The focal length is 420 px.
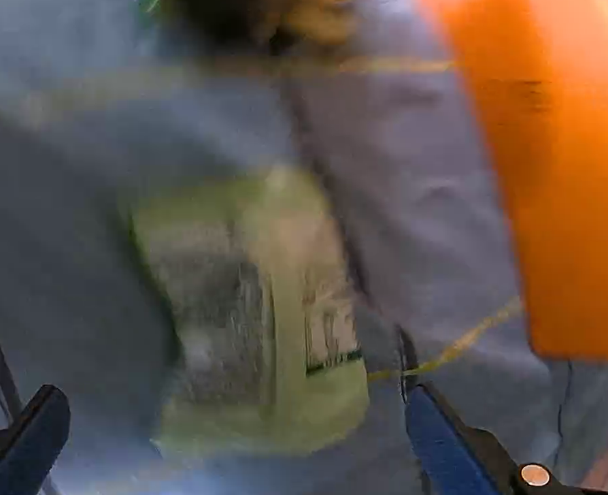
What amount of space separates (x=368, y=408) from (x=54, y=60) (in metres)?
0.210

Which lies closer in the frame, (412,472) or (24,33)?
(24,33)

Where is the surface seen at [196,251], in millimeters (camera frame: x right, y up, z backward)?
(-39, -1, -149)

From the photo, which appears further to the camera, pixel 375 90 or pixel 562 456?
pixel 562 456

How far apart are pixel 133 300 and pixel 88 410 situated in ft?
0.151

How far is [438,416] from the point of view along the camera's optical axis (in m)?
0.093

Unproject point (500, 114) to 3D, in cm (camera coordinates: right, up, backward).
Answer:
(12.2, 8.0, -22.7)

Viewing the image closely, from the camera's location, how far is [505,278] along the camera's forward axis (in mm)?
252

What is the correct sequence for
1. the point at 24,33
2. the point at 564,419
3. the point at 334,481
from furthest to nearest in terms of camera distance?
1. the point at 564,419
2. the point at 334,481
3. the point at 24,33

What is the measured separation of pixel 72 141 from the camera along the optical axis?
137mm

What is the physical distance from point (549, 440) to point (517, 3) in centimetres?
31.1

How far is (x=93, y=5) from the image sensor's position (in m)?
0.141

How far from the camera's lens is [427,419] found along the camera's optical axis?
0.098m

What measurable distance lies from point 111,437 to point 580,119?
266 millimetres

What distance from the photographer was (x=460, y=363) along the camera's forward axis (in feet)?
0.748

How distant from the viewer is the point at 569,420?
0.967ft

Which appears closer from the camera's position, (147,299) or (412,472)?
(147,299)

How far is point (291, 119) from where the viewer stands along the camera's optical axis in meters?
0.183

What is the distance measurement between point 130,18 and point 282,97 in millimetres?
76

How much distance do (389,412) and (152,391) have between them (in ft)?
0.390

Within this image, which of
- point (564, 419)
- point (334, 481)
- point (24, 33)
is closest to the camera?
point (24, 33)

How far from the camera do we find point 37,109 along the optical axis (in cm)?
13.0

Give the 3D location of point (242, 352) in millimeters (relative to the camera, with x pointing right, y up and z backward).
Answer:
(-22, -39, -152)
